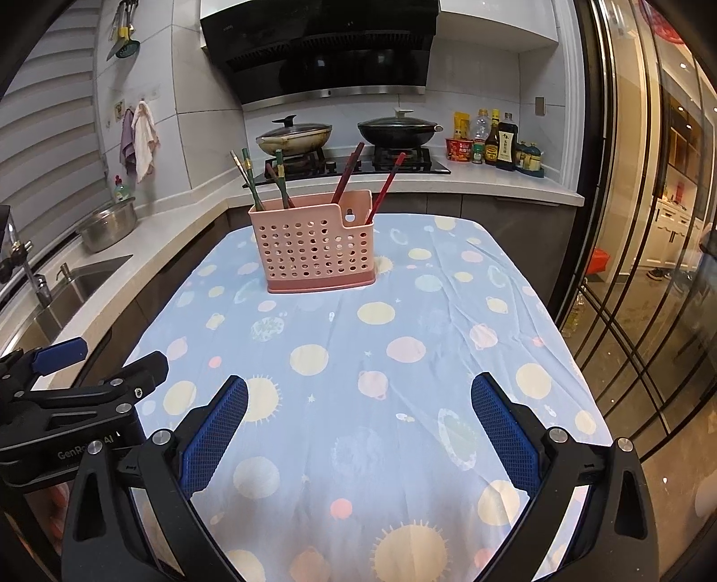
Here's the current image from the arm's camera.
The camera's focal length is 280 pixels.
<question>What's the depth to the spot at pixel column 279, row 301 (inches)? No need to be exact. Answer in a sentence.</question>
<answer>The depth of the spot at pixel column 279, row 301 is 17 inches.</answer>
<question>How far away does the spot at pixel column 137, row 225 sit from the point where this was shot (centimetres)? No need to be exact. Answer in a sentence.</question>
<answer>The spot at pixel column 137, row 225 has a depth from the camera of 77 centimetres.</answer>
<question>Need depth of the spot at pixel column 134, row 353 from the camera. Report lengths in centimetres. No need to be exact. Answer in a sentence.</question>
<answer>From the lens, the spot at pixel column 134, row 353 is about 35 centimetres away.</answer>
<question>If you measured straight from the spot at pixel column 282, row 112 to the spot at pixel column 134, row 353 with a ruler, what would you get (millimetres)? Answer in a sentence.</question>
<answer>distance from the spot at pixel column 282, row 112 to the spot at pixel column 134, row 353 is roughly 1296 millimetres</answer>
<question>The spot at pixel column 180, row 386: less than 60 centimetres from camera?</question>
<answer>yep</answer>
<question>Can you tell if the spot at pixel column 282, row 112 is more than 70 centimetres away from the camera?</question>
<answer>yep</answer>
